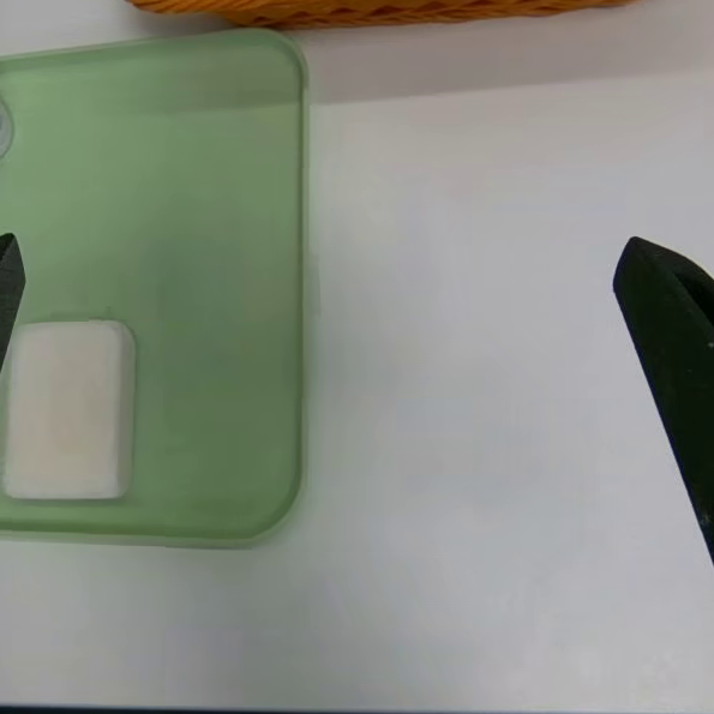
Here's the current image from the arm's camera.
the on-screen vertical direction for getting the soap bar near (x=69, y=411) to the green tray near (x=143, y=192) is up
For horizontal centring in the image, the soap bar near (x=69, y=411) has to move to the right.
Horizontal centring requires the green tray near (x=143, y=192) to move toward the right.
